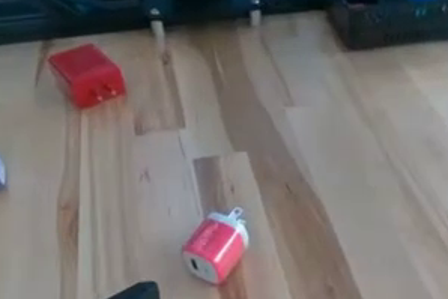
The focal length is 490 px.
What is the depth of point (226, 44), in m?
0.512
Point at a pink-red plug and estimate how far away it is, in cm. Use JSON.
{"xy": [215, 250], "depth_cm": 30.1}
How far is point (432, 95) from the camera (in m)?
0.458
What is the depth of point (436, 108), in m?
0.445
